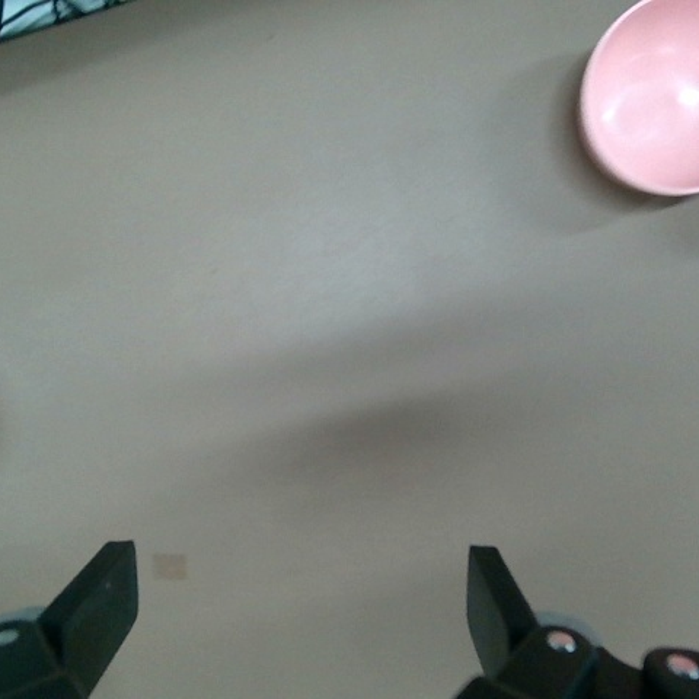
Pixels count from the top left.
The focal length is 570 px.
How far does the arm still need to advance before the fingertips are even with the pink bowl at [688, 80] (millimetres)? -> 277
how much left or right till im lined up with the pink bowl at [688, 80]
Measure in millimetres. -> right 269
